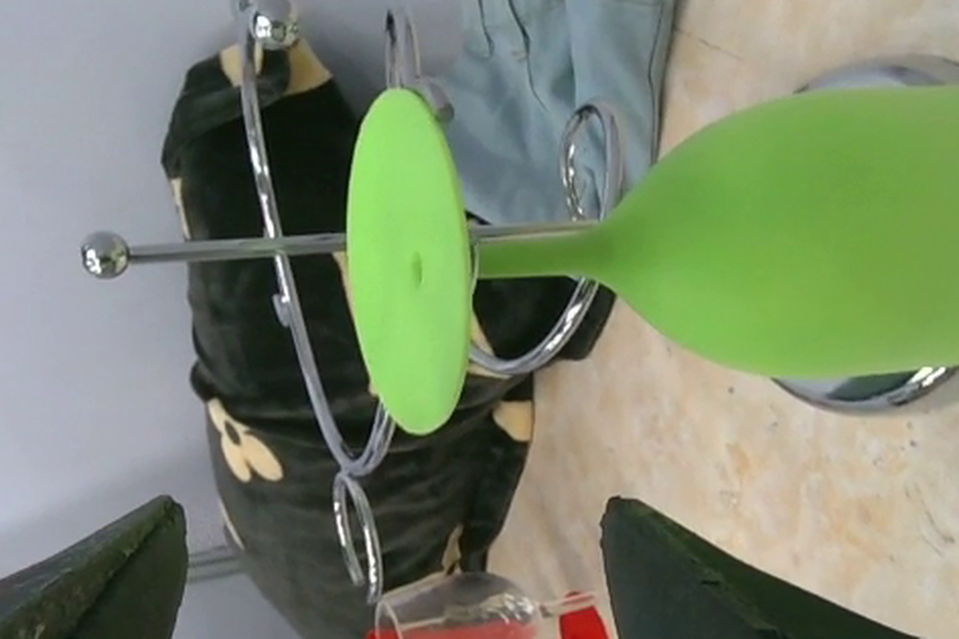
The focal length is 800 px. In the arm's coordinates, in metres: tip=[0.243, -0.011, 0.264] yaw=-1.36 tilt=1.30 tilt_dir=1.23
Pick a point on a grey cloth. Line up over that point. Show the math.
Grey cloth: at (566, 27)
Spot straight below the gripper: right of the image
Error right in the image ≈ -0.327 m
Error up in the image ≈ 0.120 m
Image right, in the arm's axes = (cos(yaw), sin(yaw)) = (cos(-1.36), sin(-1.36)) = (0.209, -0.978)
Image up, in the arm's axes = (-sin(yaw), cos(yaw)) = (0.978, 0.209)
Move = error right × image right + error up × image up = -0.327 × (0.209, -0.978) + 0.120 × (0.978, 0.209) = (0.049, 0.345) m
Goal = tip + move = (0.243, -0.011) + (0.049, 0.345) = (0.292, 0.334) m
Distance to move = √(0.049² + 0.345²) = 0.348 m
Lined up before moving (within 0.02 m)? 0.348 ≥ 0.02, so no
